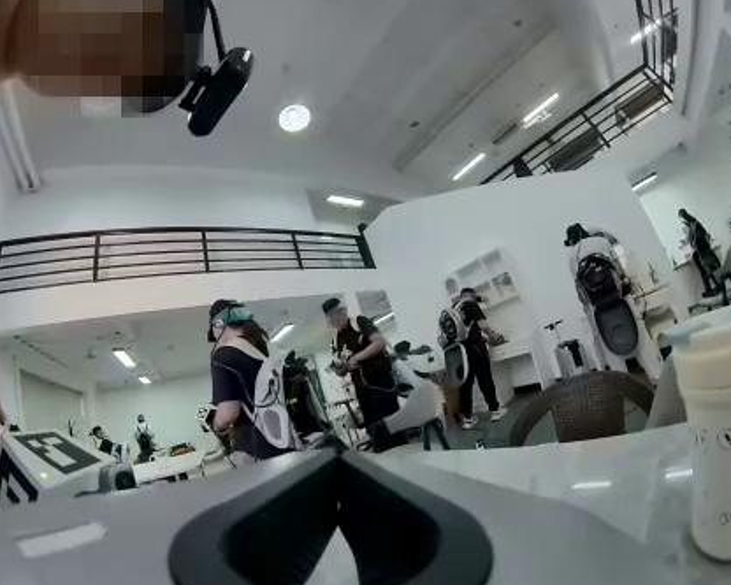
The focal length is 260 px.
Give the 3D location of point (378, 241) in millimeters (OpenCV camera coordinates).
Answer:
(252, -962, 5001)

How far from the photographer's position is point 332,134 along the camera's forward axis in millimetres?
5476

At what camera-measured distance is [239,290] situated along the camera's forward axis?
3.415 m

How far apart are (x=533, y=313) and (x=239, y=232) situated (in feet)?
14.094

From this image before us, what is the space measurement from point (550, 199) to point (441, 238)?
156.0cm

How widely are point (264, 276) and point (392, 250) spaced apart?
2246 mm

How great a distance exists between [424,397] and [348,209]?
20.359ft

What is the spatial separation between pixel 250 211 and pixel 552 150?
5.586 meters

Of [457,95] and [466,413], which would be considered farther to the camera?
[457,95]

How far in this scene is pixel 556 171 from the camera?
412.4cm

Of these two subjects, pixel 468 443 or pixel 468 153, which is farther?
pixel 468 153

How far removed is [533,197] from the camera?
296.7cm

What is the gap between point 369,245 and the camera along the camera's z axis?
521.9cm

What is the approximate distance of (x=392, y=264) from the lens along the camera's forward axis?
4709mm

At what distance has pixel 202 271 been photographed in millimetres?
3361

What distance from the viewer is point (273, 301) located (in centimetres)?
378.6

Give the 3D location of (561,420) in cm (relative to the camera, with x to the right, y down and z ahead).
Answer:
(77.8, 47.8, 84.7)

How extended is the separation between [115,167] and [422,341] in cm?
579.3

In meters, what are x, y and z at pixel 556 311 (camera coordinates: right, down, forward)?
(2.210, 0.180, 2.752)

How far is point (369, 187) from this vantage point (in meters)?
6.332

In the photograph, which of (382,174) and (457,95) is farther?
(382,174)

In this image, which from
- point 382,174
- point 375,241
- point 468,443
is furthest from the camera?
point 382,174

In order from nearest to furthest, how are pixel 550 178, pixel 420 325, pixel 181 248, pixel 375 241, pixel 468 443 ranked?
1. pixel 468 443
2. pixel 550 178
3. pixel 181 248
4. pixel 420 325
5. pixel 375 241
